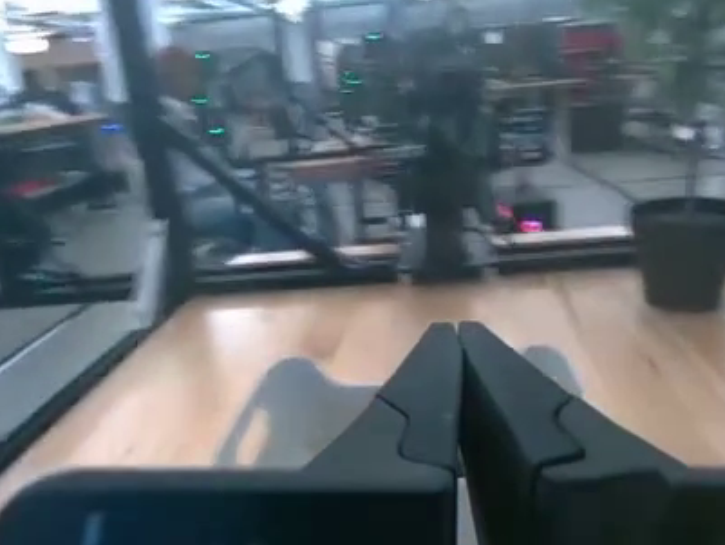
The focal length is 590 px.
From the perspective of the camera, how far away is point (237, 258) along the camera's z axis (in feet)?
2.844

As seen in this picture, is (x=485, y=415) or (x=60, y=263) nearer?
(x=485, y=415)

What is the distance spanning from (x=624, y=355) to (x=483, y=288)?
0.752 feet

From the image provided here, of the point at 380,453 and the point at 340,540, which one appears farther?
the point at 380,453

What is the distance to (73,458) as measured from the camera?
46.4 cm

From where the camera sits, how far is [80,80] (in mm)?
3501

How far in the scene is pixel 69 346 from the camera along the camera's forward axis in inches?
26.56

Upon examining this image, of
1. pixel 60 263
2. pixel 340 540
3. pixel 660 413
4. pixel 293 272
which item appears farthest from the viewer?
pixel 60 263

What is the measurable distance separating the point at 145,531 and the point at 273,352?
586mm

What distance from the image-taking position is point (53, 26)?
3.371 m

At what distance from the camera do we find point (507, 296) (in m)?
0.687

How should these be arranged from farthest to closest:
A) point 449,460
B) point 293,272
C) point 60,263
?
point 60,263 → point 293,272 → point 449,460

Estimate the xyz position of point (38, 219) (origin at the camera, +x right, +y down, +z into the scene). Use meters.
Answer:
(-0.455, -0.074, 0.849)

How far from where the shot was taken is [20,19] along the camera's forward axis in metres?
3.323

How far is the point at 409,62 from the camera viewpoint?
59.3 centimetres

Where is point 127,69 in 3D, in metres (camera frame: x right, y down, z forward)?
(-0.282, -0.244, 0.718)

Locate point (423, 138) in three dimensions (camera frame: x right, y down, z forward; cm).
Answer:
(6.3, -13.6, 59.3)

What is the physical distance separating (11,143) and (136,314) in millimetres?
342

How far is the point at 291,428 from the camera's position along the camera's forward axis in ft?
1.315

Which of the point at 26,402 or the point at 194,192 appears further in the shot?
the point at 194,192

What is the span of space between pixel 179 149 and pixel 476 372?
732 mm

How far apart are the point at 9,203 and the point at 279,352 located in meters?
0.479

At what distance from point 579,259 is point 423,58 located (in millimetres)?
336
